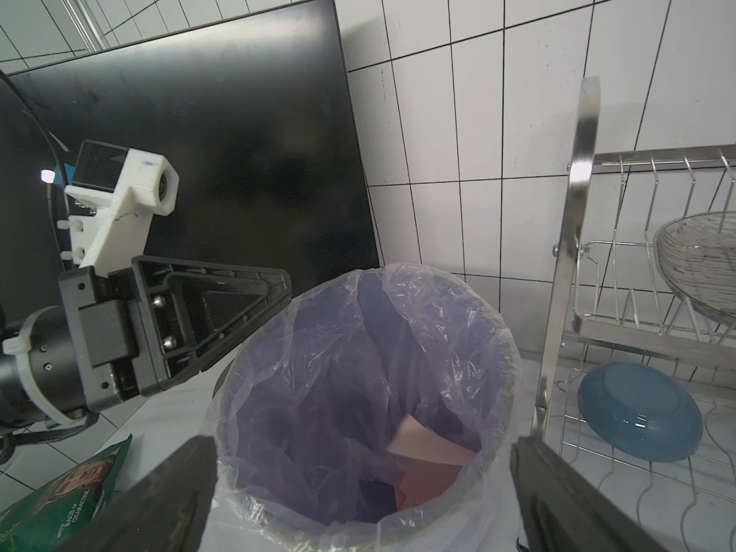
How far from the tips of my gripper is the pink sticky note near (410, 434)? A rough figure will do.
346mm.
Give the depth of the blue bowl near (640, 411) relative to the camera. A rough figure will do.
347mm.
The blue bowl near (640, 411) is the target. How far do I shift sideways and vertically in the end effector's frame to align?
Right by 307mm, down by 194mm.
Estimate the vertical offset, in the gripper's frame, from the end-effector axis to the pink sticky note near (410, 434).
Down by 266mm.
